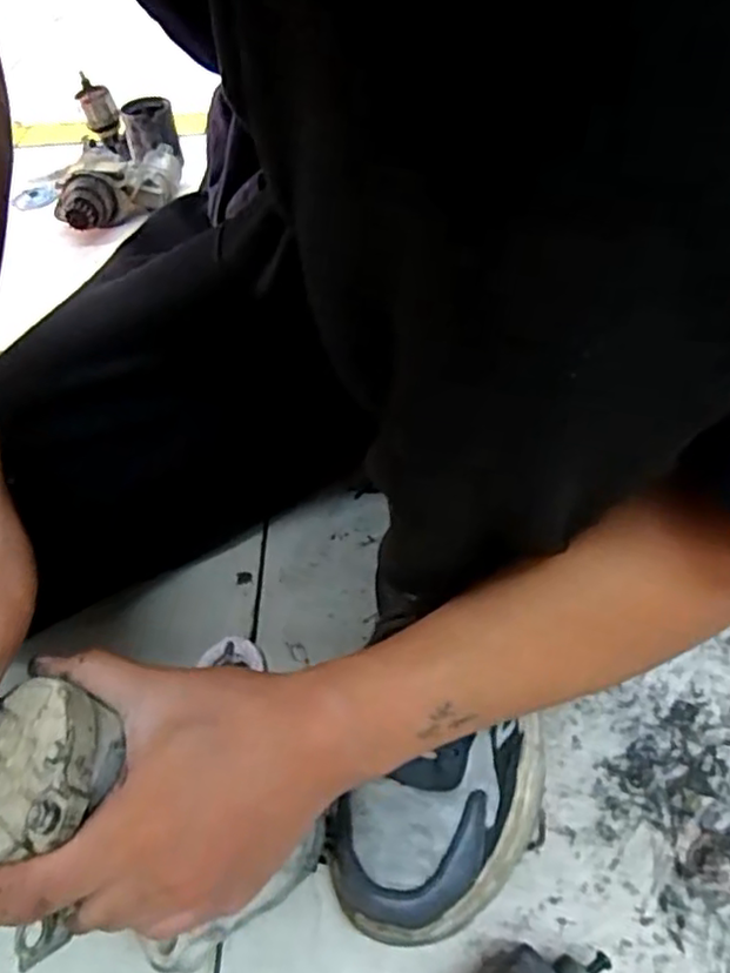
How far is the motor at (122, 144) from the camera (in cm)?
98.3
